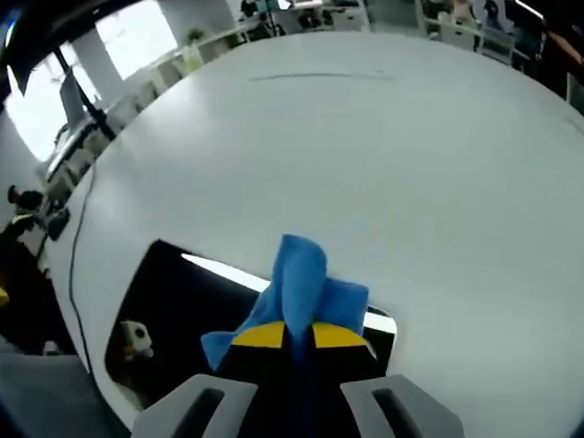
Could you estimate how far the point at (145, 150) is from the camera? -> About 34.6 cm.
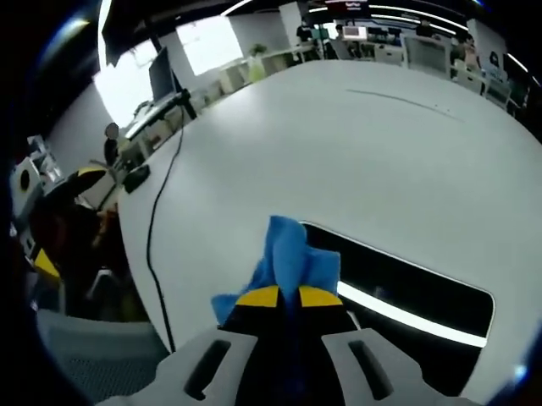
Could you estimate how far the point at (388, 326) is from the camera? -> About 8.9 cm.
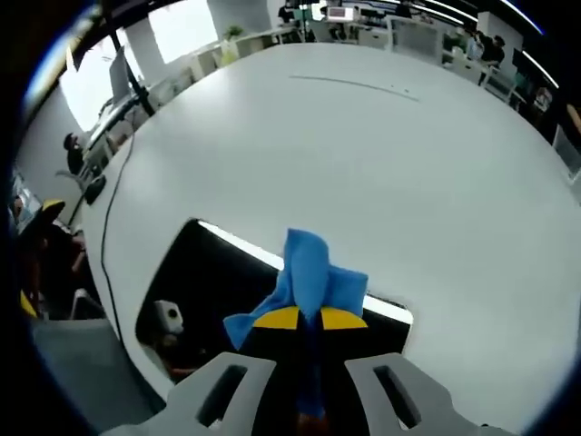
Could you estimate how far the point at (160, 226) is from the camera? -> About 18.6 cm.
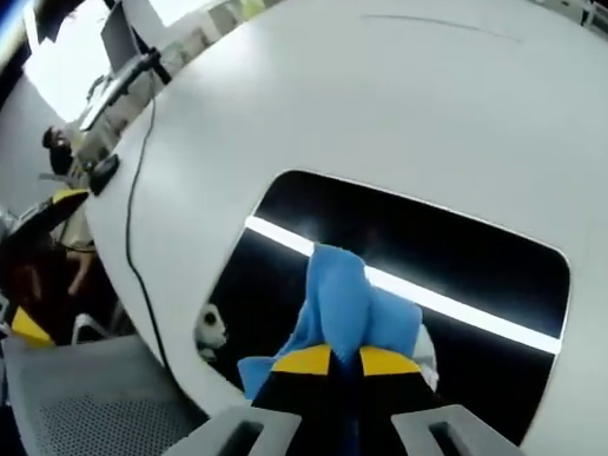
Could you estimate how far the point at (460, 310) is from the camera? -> About 11.0 cm.
